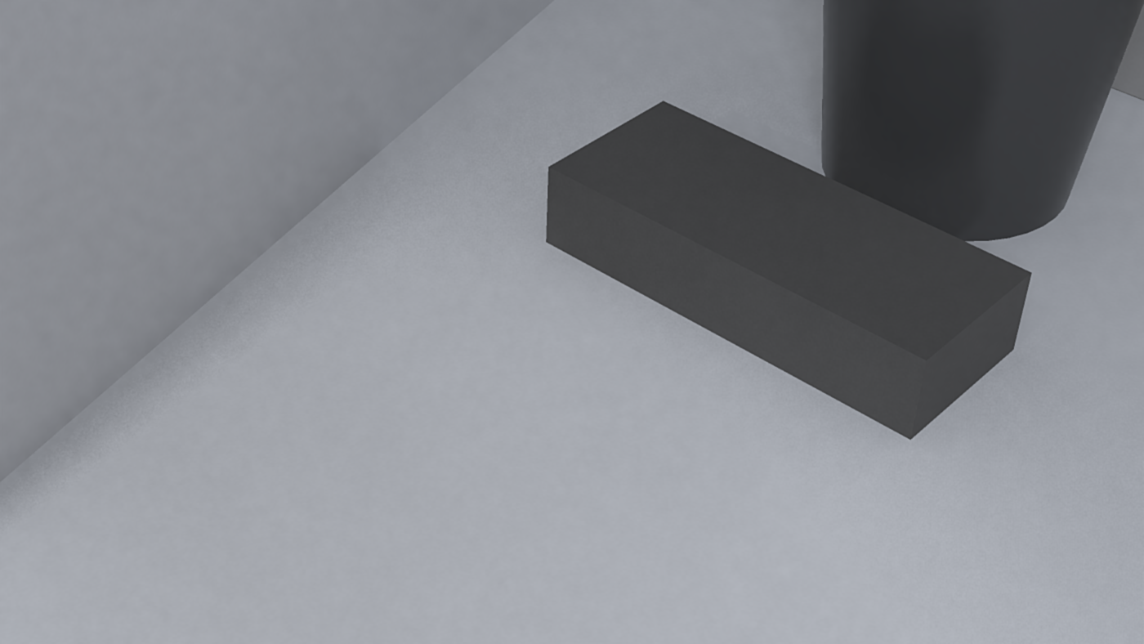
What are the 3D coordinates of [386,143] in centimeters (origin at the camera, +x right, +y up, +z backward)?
(-4.3, 4.1, -41.2)

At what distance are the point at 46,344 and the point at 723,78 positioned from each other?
7.59 inches

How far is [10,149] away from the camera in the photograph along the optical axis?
293 millimetres

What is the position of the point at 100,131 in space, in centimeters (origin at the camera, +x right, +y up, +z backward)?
(-8.3, 3.4, -31.4)

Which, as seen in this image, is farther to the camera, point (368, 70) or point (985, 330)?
point (368, 70)

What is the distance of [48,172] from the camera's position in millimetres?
304

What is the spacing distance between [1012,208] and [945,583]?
109mm

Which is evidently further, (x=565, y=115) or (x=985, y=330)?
(x=565, y=115)

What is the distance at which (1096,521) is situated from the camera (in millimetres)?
320

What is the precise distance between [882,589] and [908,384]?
0.044 m

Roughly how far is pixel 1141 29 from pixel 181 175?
23.6 centimetres

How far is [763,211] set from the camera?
1.185ft

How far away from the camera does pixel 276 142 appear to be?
368 mm

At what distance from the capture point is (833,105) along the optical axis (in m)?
0.392

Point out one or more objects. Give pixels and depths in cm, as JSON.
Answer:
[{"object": "block", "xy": [788, 264], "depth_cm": 34.7}]

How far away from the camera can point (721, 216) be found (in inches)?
14.14

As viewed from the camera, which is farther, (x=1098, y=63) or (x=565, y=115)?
(x=565, y=115)

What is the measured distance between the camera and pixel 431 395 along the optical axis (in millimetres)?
341
